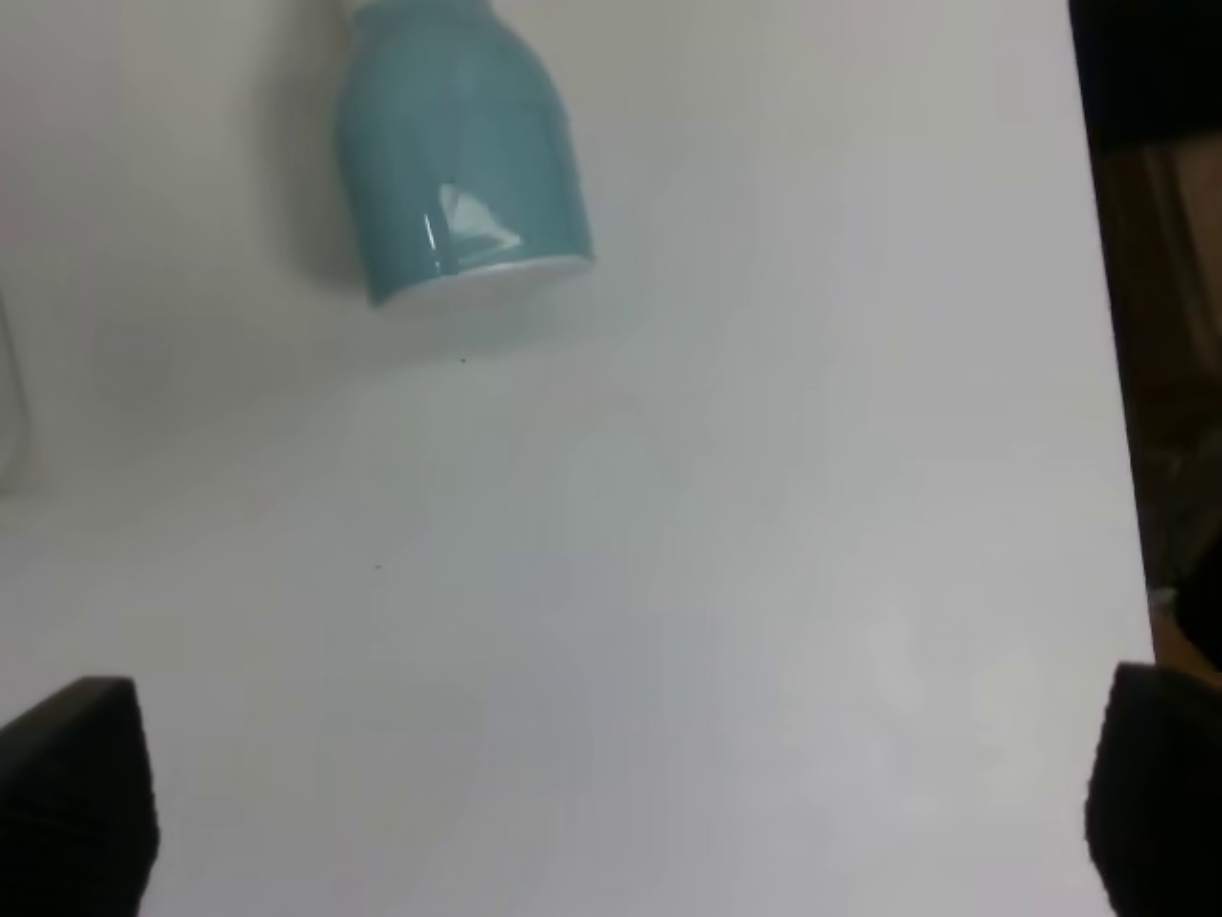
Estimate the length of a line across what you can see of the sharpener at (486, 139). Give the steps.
Actual size ≈ 6.1 cm
Opposite edges: (339, 171), (567, 123)
Apparent size = √((567 - 339)² + (171 - 123)²) = 233 px
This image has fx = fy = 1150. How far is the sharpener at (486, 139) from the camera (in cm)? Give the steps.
Distance from the camera = focal length × actual size / apparent size = 1150 × 6.1 / 233 = 30.1 cm
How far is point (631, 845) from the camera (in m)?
0.376
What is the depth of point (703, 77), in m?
0.375
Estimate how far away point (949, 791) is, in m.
0.385
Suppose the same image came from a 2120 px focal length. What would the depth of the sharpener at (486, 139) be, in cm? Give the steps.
Distance from the camera = focal length × actual size / apparent size = 2120 × 6.1 / 233 = 55.5 cm
